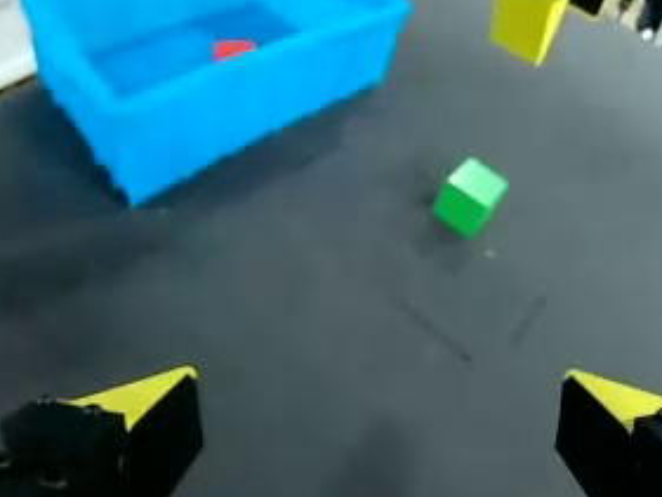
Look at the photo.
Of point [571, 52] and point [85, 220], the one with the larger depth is point [571, 52].
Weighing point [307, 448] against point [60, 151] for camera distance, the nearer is point [307, 448].
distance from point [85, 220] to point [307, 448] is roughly 6.5 inches
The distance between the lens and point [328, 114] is 13.3 inches.
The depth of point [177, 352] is 8.5 inches.
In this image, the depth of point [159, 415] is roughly 3.8 inches.
